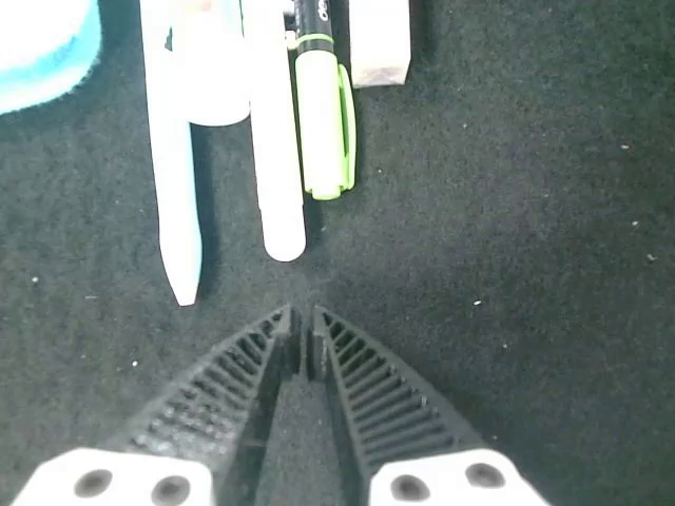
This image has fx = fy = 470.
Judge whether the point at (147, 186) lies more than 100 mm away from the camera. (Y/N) Y
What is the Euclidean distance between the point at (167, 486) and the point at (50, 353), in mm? 98 mm
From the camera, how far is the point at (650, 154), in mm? 141 mm
